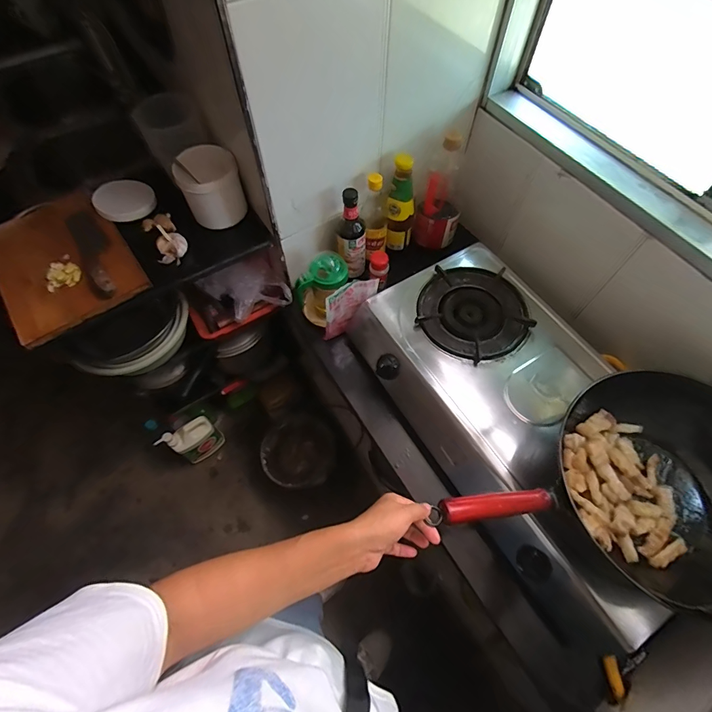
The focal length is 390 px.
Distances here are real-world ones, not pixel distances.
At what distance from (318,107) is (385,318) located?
0.388m

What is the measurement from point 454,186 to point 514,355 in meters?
0.453

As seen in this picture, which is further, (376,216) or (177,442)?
(177,442)

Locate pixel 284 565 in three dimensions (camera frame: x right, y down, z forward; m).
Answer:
(-0.072, 0.210, 0.388)

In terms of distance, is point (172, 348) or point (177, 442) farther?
point (177, 442)

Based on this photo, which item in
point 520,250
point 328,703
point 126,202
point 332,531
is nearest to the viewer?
point 328,703

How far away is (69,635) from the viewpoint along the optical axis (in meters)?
0.253

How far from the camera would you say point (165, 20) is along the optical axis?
73.8 cm

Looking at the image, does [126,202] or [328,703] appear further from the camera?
[126,202]

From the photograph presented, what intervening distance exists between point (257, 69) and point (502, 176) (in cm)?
55.0

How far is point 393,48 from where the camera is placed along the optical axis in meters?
0.628

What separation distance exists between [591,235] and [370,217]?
1.460 feet

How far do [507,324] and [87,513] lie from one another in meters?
1.436

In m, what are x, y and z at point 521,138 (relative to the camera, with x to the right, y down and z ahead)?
(0.329, -0.433, 0.769)

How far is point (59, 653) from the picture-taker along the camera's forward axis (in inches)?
9.26

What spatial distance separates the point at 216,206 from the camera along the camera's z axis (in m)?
0.749

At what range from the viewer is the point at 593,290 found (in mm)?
795

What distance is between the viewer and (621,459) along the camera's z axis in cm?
59.5

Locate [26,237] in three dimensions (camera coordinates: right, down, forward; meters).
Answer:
(-0.649, -0.235, 0.763)

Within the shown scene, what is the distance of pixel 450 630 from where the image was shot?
106.6 centimetres

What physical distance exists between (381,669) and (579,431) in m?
0.913

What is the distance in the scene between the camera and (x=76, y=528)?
1.285 m

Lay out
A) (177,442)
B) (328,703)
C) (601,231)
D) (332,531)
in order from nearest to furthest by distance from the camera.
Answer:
(328,703) < (332,531) < (601,231) < (177,442)
